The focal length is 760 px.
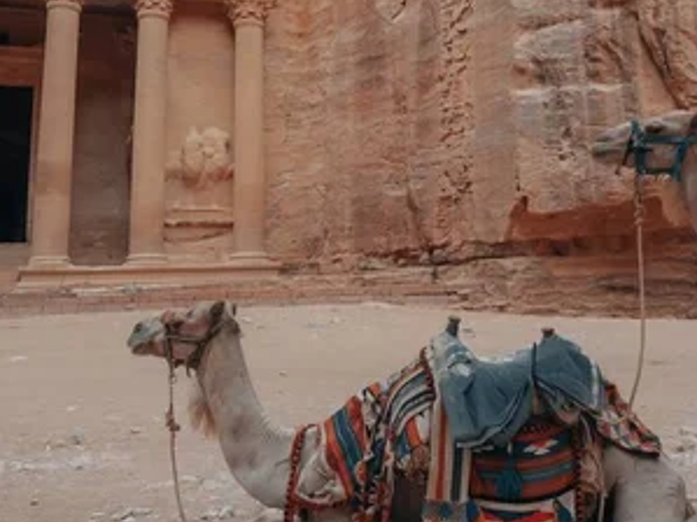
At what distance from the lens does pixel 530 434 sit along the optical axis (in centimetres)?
281

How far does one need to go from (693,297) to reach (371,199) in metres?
7.03

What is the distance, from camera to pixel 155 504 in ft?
13.2

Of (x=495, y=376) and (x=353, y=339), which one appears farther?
(x=353, y=339)

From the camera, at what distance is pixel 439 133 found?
594 inches

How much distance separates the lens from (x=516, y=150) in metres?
13.2

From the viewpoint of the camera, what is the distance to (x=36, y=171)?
18755 mm

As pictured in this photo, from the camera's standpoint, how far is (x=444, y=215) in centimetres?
1488

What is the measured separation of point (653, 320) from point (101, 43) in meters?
16.9

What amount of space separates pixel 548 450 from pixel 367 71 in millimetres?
15425

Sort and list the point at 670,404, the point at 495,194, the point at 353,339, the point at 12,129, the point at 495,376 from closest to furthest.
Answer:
the point at 495,376, the point at 670,404, the point at 353,339, the point at 495,194, the point at 12,129

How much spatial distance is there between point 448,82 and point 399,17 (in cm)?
258

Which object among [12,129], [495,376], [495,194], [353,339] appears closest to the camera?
[495,376]

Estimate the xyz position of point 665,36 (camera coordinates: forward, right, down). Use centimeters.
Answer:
(1298, 557, -394)

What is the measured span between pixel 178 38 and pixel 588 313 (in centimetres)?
1323

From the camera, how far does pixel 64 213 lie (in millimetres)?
17866

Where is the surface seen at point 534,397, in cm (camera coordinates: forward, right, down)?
(278, 69, 50)

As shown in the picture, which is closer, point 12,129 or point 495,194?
point 495,194

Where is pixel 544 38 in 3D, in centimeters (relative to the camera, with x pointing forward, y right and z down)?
(1331, 350, -397)

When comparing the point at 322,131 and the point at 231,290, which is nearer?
the point at 231,290

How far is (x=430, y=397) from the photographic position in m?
2.85

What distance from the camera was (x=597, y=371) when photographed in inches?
116

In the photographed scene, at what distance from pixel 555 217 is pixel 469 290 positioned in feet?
6.72
